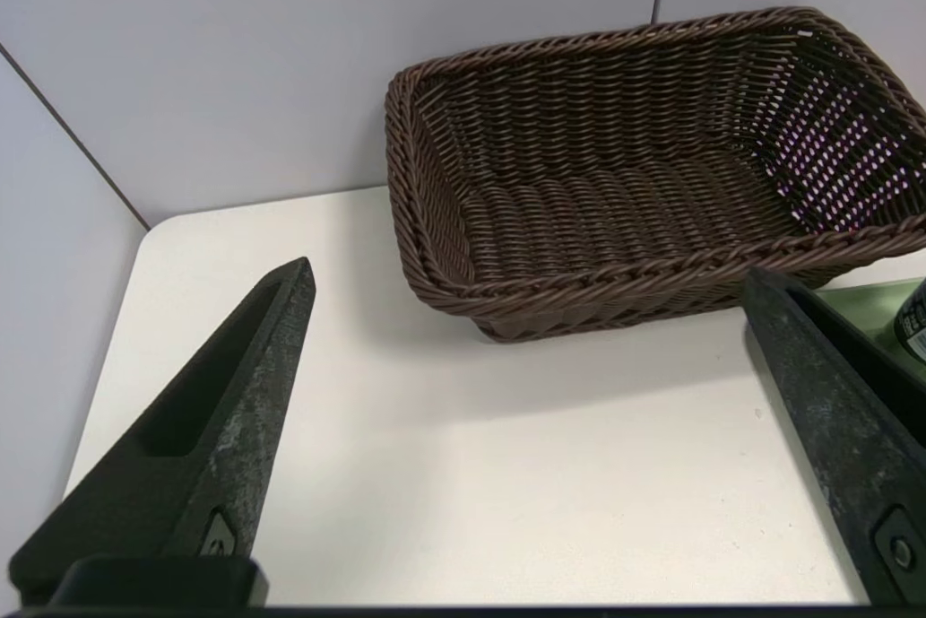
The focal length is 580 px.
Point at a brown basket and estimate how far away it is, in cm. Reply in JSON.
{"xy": [671, 160], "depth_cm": 44.0}
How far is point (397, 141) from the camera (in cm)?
33.9
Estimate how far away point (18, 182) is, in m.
0.346
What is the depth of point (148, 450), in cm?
7.3
